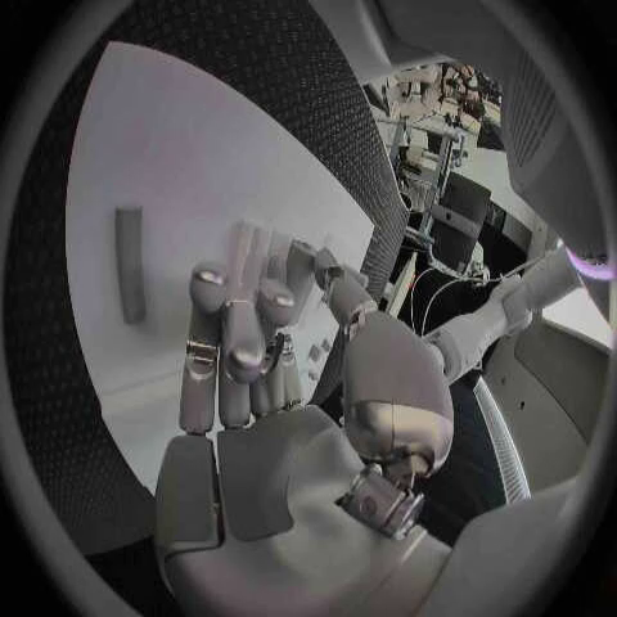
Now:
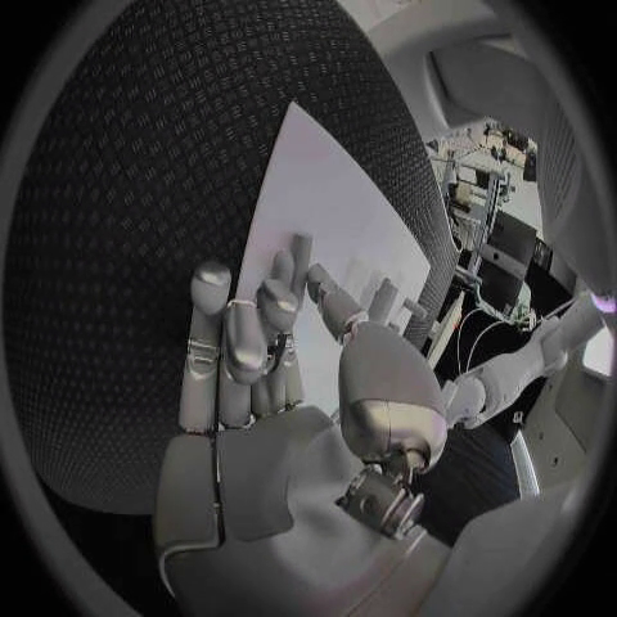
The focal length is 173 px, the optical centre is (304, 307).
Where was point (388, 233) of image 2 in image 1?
[305, 183]
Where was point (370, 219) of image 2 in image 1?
[268, 164]
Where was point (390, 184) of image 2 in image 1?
[301, 117]
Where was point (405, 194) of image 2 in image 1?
[330, 133]
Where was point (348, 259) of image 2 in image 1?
[237, 226]
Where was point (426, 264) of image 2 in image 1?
[369, 223]
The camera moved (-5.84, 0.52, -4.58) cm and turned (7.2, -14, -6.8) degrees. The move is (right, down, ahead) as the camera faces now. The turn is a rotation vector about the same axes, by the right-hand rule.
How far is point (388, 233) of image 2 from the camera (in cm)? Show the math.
In image 1: (305, 183)
Lens distortion: too large to triangulate
Depth by eye ≈ 18.9 cm
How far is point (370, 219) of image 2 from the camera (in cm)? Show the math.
In image 1: (268, 164)
Lens distortion: too large to triangulate
Depth by eye ≈ 16.4 cm
